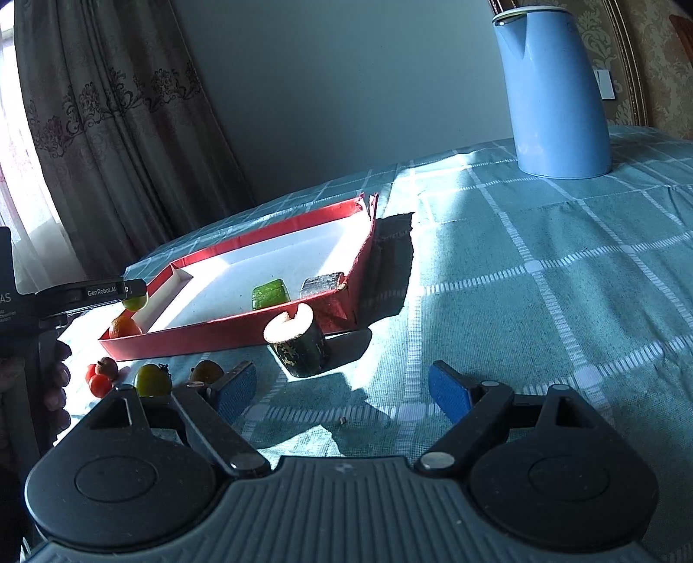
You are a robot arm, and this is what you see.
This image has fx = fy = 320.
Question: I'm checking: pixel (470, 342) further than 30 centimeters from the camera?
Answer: no

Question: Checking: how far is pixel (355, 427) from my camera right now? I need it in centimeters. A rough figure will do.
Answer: Around 15 centimeters.

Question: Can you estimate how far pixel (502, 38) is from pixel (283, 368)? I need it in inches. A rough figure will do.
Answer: 18 inches or so.

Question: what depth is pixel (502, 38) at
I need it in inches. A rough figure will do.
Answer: Close to 11 inches.

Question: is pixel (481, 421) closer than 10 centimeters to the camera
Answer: yes

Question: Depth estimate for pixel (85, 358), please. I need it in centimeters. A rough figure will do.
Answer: I'd say 36 centimeters.

